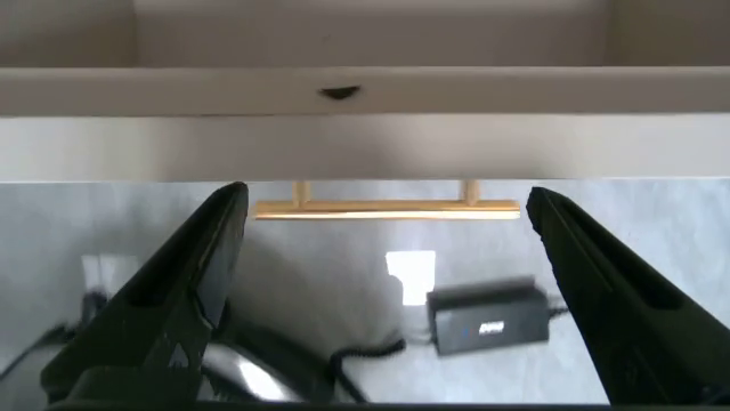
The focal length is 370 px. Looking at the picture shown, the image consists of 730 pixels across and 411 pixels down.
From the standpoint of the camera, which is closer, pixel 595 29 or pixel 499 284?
pixel 595 29

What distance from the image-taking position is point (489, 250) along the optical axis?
679mm

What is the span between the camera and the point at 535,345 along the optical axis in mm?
728

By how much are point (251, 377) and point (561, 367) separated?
0.619 m

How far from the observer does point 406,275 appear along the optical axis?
68.5cm

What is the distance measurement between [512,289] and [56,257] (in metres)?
0.834

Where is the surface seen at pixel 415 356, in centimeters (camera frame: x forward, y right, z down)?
(72.8, 10.4, 29.3)

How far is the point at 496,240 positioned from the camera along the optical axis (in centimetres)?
67.8

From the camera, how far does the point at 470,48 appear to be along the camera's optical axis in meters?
0.260

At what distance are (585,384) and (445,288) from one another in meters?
0.375

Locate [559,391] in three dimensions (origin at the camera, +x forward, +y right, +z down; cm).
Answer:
(75.9, 40.5, 37.8)

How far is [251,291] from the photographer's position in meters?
0.682

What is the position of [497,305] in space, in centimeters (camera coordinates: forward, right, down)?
(68.2, 24.8, 18.1)

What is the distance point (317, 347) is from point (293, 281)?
142 mm

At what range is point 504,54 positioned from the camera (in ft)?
0.851

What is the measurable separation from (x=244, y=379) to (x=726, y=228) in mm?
866

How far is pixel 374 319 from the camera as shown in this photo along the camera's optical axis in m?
0.704

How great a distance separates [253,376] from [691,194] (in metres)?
0.797

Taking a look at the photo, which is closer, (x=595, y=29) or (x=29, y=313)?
(x=595, y=29)

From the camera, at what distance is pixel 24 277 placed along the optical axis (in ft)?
2.211
